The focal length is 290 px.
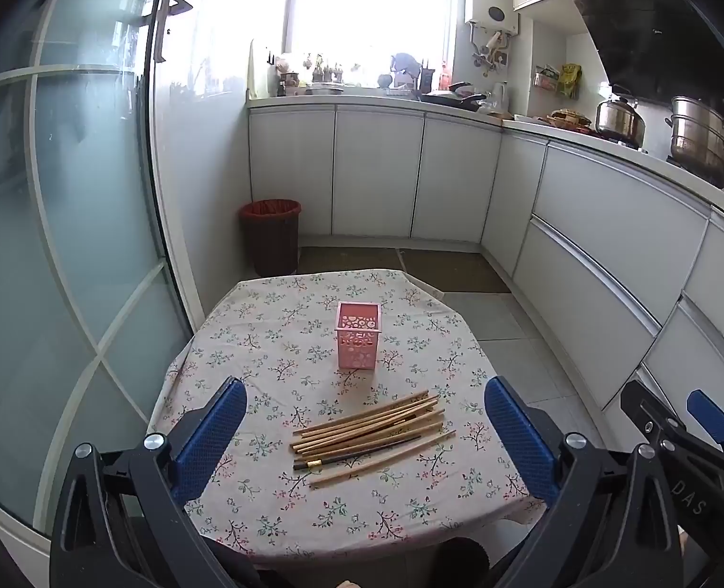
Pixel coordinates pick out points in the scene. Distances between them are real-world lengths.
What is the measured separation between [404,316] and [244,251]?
0.90 meters

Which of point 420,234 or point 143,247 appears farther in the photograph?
point 420,234

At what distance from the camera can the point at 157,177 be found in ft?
1.32

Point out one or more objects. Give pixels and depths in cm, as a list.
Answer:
- pink perforated plastic holder [358, 334]: 48.0 cm

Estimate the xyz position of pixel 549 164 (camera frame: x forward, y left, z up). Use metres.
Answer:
(0.850, -0.697, 0.488)

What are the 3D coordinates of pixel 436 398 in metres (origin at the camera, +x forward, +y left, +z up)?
(0.474, -0.128, -0.180)

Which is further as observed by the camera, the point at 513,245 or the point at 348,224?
the point at 348,224

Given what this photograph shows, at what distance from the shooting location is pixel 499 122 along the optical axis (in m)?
1.11

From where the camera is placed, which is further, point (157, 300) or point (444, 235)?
point (444, 235)

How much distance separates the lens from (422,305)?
69.8 centimetres

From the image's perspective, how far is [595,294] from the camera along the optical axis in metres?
0.68

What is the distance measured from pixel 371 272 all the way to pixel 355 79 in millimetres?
1468

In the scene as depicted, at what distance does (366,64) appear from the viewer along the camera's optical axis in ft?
4.69

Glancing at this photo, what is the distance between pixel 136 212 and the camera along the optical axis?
1.225 ft

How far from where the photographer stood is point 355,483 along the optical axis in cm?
34.4

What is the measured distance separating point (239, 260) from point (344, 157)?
0.65 meters

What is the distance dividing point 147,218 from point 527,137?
1323 mm

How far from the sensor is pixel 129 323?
0.36 meters
